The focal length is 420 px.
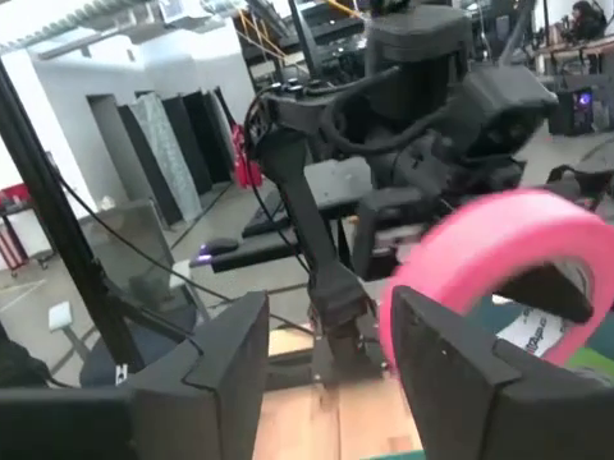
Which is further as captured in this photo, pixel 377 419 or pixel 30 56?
pixel 30 56

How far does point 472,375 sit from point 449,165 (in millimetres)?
212

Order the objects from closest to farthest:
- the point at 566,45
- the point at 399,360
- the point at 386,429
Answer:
1. the point at 399,360
2. the point at 386,429
3. the point at 566,45

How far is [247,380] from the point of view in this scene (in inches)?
2.90

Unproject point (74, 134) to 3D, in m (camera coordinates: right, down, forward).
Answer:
(-2.789, -1.143, 4.860)

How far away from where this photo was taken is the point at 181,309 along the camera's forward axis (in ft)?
6.431

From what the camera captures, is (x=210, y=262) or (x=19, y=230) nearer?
(x=210, y=262)

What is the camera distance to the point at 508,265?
0.171 metres

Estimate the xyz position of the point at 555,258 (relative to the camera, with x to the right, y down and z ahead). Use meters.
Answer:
(0.106, 0.012, 0.179)

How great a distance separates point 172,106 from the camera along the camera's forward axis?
5461mm

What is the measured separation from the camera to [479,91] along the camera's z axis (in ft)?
0.793

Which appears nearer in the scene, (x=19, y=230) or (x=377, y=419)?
(x=377, y=419)

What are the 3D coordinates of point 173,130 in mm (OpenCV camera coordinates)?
(-1791, -1323, 5480)

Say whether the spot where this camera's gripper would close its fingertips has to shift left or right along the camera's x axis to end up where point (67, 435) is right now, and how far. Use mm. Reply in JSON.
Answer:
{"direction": "left", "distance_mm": 27}

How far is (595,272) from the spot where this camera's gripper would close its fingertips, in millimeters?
147

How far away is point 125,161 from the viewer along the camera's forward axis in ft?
16.887

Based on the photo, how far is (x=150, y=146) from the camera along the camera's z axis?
5.031 meters

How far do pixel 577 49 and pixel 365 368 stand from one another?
16.026ft

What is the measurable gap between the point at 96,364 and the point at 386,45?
1.844 metres

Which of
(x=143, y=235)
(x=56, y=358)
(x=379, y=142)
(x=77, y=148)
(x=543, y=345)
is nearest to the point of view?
(x=543, y=345)

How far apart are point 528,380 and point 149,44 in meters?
6.128

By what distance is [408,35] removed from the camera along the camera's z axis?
261 mm

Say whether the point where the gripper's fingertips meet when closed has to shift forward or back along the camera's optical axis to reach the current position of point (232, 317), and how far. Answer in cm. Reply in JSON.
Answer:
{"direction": "back", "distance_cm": 2.7}

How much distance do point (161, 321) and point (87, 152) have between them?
16.615 ft

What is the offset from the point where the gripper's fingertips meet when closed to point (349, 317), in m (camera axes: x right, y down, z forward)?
(0.058, 0.115, 0.526)

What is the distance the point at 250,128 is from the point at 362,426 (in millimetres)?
440

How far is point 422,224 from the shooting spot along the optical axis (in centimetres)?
24.4
